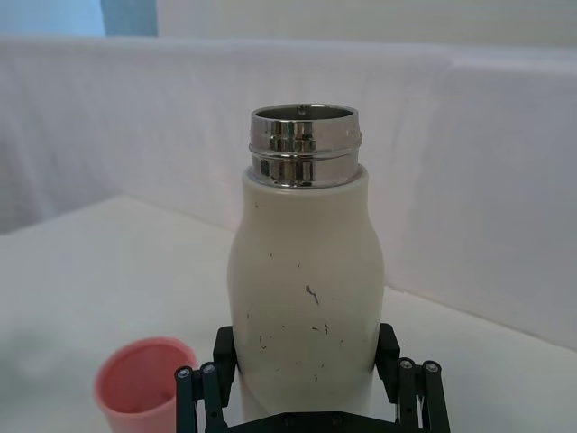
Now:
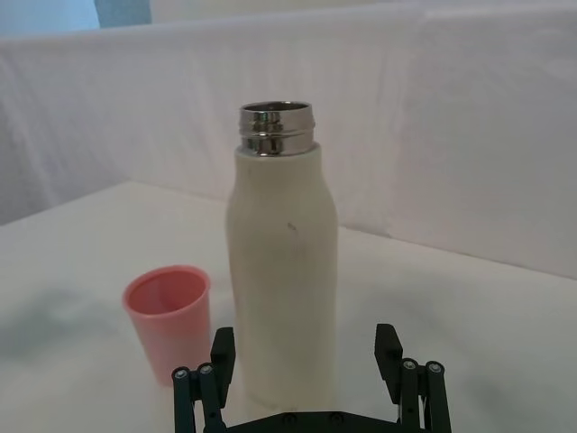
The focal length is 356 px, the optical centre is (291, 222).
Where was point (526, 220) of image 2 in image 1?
[547, 288]
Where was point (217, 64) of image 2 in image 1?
[221, 87]
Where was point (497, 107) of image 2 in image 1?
[526, 167]
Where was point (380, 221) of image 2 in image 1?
[387, 269]
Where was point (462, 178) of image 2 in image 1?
[481, 236]
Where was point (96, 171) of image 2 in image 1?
[88, 181]
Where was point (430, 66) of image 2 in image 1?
[455, 115]
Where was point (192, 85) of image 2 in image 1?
[193, 105]
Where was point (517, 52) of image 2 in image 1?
[555, 111]
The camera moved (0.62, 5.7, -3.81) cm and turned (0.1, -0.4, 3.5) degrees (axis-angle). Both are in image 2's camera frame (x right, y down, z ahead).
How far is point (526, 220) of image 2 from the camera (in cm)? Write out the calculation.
Match in image 1: (547, 288)
Lens distortion: small
Corrected for the turn = (547, 288) rotated by (-0.1, 0.4, -3.5) degrees = (554, 273)
Parallax in y = 273 - 220 = 53 px
Pixels from centre = 273 - 222 = 51 px
Depth = (focal length * move down - pixels from centre * move ahead) / parallax = (356 * 5.7 - 51 * (-3.81)) / 53 = (2029.2 - (-194.31)) / 53 = 2223.51 / 53 = 42.0 cm
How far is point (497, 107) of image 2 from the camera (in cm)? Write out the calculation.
Match in image 1: (526, 167)
Lens distortion: small
Corrected for the turn = (526, 167) rotated by (-0.1, 0.4, -3.5) degrees = (526, 153)
Parallax in y = 153 - 107 = 46 px
Pixels from centre = 153 - 222 = -69 px
Depth = (focal length * move down - pixels from centre * move ahead) / parallax = (356 * 5.7 - (-69) * (-3.81)) / 46 = (2029.2 - 262.89) / 46 = 1766.31 / 46 = 38.4 cm
